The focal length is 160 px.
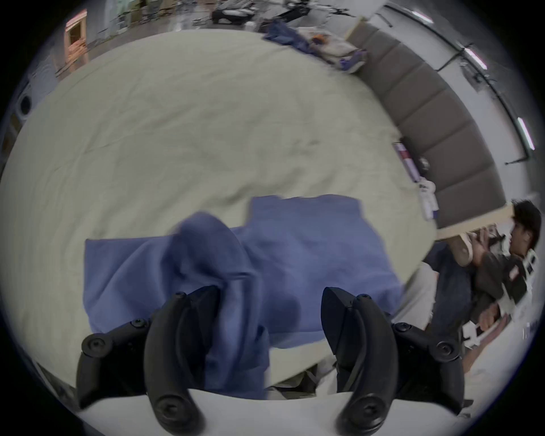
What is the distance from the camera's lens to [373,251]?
227mm

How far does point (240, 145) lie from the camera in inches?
7.86

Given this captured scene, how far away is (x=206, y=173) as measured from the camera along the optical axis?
174mm

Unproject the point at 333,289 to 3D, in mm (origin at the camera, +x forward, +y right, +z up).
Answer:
(101, 43, -50)

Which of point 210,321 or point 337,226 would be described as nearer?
point 210,321

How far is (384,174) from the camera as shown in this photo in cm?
31.8

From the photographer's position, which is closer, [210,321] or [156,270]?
[210,321]

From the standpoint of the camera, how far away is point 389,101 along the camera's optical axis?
1.521ft

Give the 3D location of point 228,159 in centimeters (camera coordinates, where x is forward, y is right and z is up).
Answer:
(18.8, -5.5, 7.4)

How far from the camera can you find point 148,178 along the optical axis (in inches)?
5.80

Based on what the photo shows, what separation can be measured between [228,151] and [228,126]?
0.05m

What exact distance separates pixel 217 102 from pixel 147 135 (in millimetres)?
122

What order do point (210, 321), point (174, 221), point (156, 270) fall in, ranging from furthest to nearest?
1. point (174, 221)
2. point (156, 270)
3. point (210, 321)

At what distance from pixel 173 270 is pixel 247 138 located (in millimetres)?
189

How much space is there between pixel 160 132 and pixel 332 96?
0.43 meters

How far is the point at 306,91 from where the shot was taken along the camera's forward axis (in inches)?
11.87

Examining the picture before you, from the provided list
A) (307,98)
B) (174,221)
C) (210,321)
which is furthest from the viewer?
(307,98)

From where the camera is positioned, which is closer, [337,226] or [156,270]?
[156,270]

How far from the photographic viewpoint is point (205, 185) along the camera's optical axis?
6.71 inches

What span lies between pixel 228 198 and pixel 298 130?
172mm

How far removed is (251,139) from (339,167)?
0.15 meters

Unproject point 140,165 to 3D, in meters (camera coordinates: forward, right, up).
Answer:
(0.146, -0.162, 0.065)

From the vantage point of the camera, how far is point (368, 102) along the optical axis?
1.460ft
